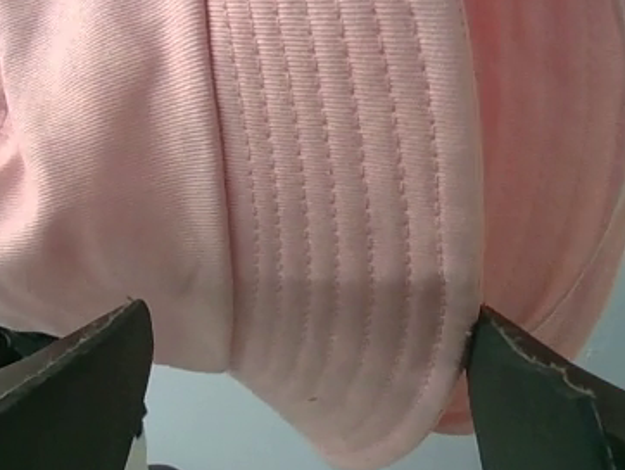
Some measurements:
Q1. Verify: TCP axis passes within 1.5 cm of the hanging brim at (335, 168).
A1. No.

Q2. Is the hanging brim at (335, 168) still farther away than 4.1 cm along the line the tool tip is pointing?
A2. No.

